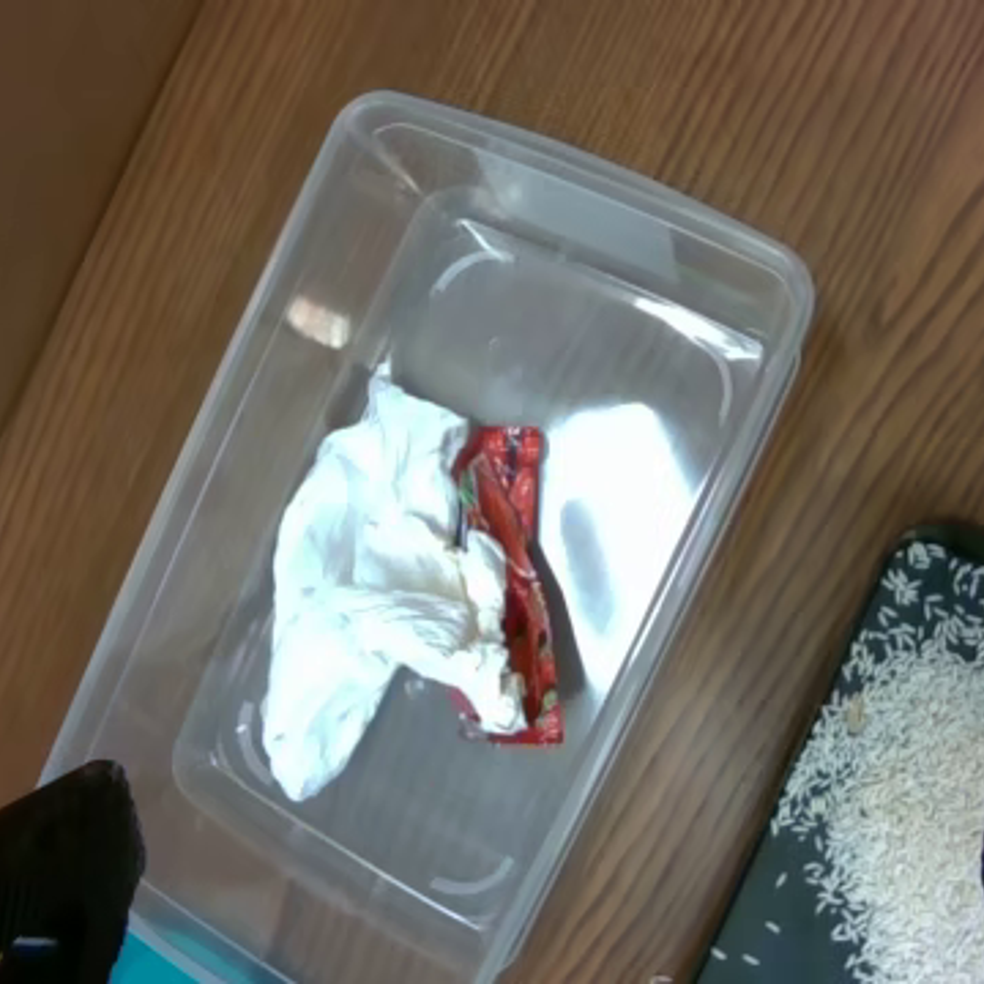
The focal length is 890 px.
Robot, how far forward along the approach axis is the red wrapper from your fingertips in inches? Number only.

11.2

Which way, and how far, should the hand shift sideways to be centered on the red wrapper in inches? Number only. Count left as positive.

+1.1

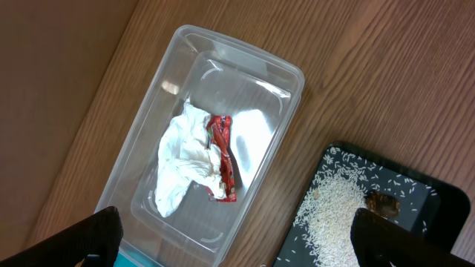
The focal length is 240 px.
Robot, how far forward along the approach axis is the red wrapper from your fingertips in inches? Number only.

11.2

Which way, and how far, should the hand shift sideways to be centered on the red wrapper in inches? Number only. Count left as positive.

+1.1

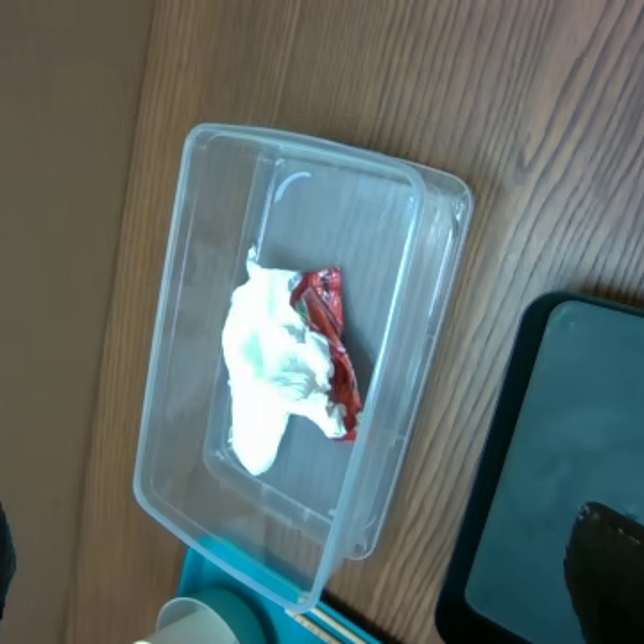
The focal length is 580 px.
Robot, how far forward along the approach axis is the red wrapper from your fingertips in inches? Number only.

14.2

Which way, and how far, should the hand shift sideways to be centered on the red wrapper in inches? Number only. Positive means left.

-0.9

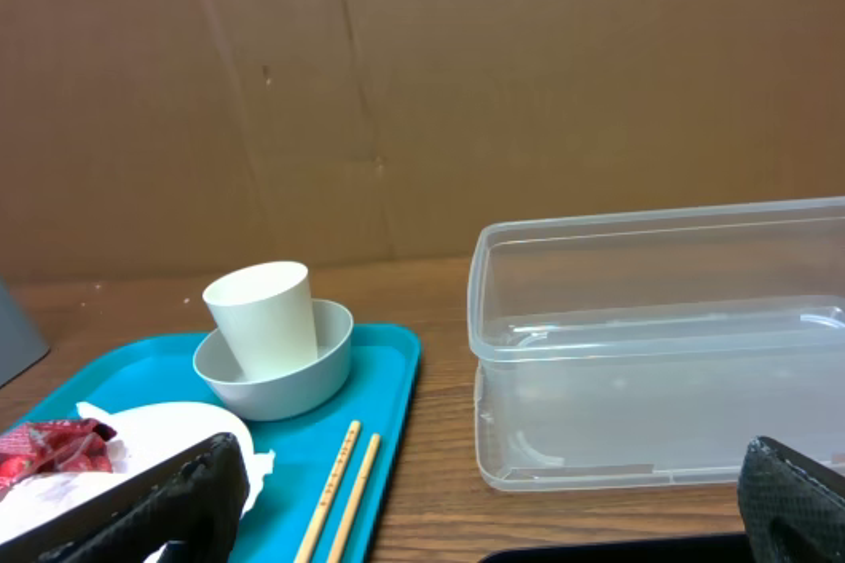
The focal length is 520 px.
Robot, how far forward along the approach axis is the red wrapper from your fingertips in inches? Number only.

7.1

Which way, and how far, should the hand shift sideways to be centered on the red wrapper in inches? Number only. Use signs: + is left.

+11.1

